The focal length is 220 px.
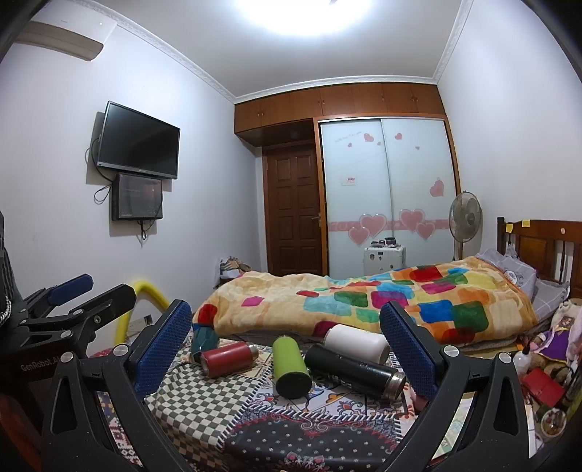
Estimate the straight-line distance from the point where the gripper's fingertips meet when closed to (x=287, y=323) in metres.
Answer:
0.65

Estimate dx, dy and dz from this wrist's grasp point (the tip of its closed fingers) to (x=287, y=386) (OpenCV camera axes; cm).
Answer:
(0.2, 21.7, 20.3)

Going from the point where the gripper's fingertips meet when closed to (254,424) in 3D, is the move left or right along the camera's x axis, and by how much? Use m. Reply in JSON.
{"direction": "left", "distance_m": 0.050}

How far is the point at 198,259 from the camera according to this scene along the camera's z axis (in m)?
1.90

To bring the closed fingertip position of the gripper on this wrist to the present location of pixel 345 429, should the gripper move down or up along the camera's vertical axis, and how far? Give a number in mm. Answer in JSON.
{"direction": "down", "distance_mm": 252}

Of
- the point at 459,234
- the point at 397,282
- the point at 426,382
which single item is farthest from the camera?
the point at 459,234

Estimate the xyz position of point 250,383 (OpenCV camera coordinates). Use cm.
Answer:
(-7.0, 29.1, 38.6)

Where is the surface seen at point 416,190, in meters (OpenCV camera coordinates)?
(1.355, -0.515, 1.993)

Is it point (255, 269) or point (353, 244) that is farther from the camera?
point (255, 269)

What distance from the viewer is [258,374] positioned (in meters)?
0.42

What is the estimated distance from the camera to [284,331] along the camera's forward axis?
0.75m

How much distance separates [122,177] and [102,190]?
0.16 metres

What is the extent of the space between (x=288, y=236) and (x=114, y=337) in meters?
2.47

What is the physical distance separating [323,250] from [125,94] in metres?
2.31

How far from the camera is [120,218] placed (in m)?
1.08

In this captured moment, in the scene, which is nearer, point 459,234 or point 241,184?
point 459,234

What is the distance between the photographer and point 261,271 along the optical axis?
3.21 meters

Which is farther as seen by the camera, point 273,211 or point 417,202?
point 273,211

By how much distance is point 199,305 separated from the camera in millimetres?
1868

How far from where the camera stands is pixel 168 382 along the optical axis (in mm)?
339

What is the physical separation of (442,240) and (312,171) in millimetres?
1855

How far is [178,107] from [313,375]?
2115 millimetres

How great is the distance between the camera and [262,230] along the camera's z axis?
3210 mm

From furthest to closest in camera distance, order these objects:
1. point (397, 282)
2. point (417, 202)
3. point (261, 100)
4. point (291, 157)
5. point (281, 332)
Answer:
point (291, 157)
point (261, 100)
point (417, 202)
point (397, 282)
point (281, 332)

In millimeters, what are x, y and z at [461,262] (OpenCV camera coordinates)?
(1069, 131, 1055)

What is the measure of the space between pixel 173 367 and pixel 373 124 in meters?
2.58

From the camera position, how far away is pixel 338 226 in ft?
7.58
